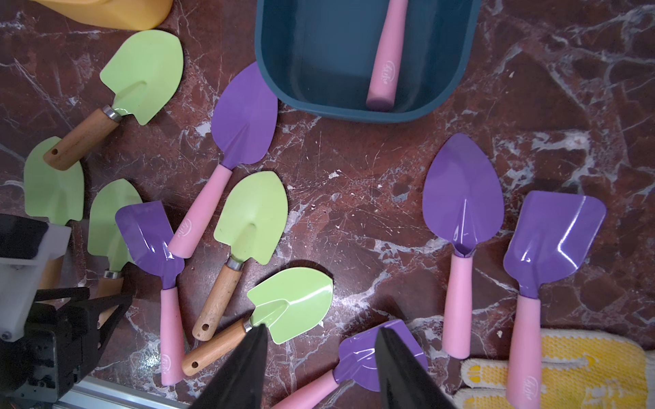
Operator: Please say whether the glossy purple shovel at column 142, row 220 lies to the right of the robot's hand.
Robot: No
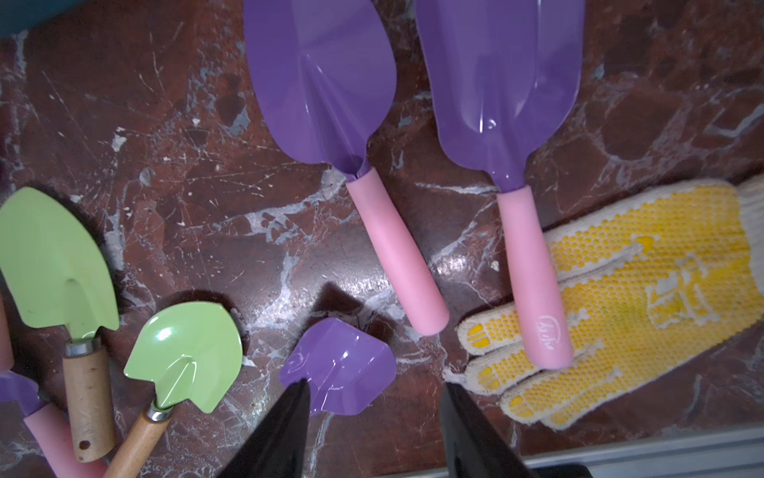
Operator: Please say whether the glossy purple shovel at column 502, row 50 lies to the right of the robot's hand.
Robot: Yes
